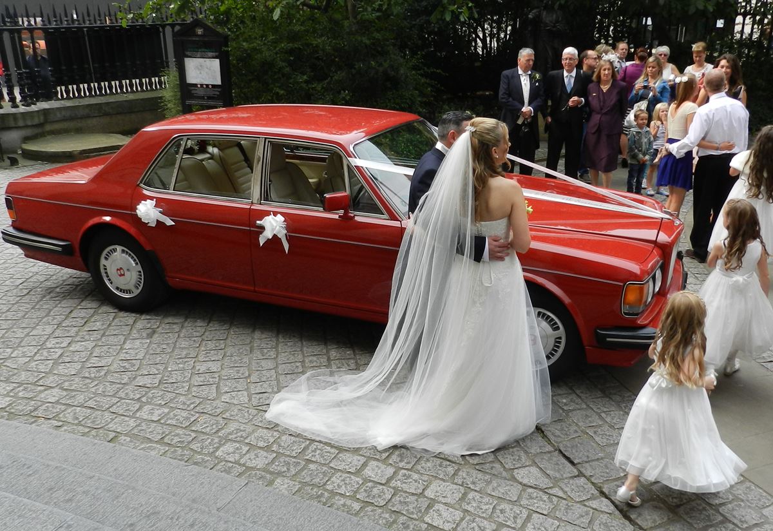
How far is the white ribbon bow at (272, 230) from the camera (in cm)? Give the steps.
Edge pixels: (256, 221), (288, 252)
Real size ≈ 31.9 cm
Size in pixels = sqrt((288 - 256)^2 + (252 - 221)^2) = 45 px
Focal length ≈ 720 px
Distance from the camera = focal length * real size / size in pixels = 720 * 31.9 / 45 = 510.4 cm
